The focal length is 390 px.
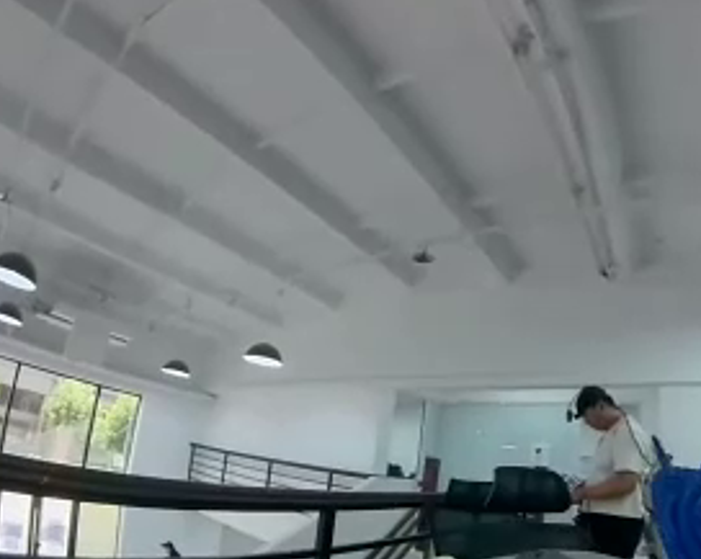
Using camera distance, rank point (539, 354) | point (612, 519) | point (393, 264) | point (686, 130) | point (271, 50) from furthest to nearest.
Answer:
point (393, 264) > point (539, 354) > point (271, 50) > point (686, 130) > point (612, 519)

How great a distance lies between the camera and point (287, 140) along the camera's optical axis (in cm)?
387.2

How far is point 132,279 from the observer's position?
622.9 centimetres

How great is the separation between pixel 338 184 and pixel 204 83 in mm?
1644

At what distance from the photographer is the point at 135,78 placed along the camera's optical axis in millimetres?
3147

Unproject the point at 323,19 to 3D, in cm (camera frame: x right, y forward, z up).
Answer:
(-25.6, 258.3, 181.1)

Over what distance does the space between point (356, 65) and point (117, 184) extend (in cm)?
310.8

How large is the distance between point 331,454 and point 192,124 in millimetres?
4558

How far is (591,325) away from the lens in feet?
12.224

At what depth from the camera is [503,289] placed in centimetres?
473.8

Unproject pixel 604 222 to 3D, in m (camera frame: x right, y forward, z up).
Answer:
(2.262, 3.063, 0.614)

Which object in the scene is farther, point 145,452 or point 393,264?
point 145,452

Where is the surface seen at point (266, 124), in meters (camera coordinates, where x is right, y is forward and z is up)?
(-0.816, 3.745, 1.467)

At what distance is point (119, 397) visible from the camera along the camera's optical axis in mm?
6729

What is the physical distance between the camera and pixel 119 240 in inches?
213.48

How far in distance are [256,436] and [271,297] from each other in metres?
2.392

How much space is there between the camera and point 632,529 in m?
1.526

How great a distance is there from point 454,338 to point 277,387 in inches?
132.36

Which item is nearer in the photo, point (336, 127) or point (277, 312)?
point (336, 127)

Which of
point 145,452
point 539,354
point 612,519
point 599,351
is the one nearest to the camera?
point 612,519

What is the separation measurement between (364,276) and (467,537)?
4.626 metres

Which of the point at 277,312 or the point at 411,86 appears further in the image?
the point at 277,312

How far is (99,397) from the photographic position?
21.183ft
